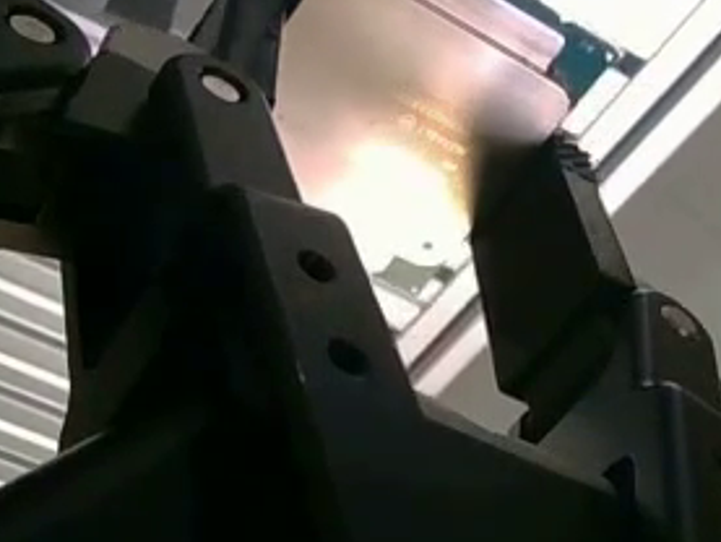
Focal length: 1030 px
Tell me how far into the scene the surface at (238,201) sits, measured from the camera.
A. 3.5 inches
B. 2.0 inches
A. 3.5 inches
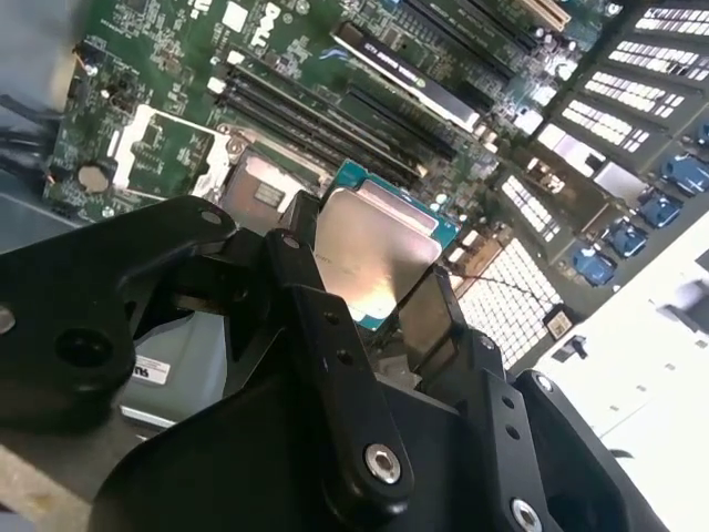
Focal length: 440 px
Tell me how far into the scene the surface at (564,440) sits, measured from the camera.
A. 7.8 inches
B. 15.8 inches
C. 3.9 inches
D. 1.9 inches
C. 3.9 inches
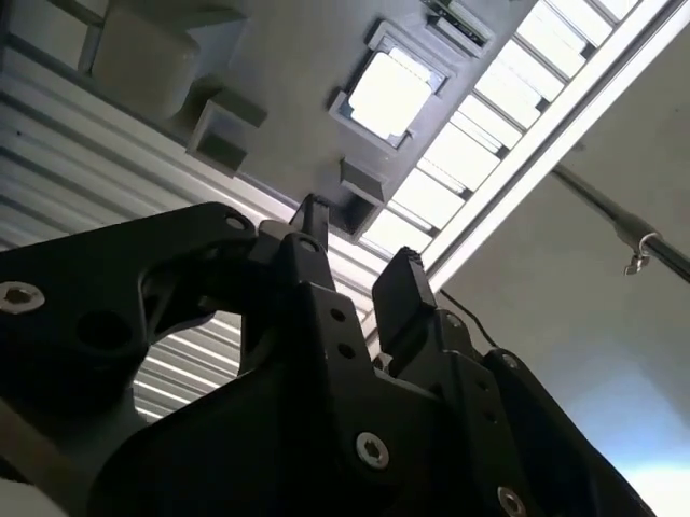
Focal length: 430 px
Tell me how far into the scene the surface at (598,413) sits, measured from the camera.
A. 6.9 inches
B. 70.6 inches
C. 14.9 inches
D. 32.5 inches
B. 70.6 inches
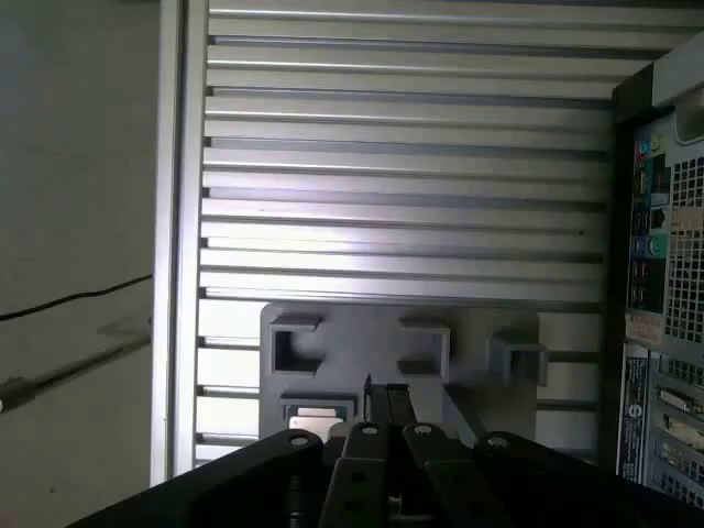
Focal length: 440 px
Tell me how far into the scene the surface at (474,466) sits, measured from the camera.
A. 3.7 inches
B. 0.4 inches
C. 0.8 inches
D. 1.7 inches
A. 3.7 inches
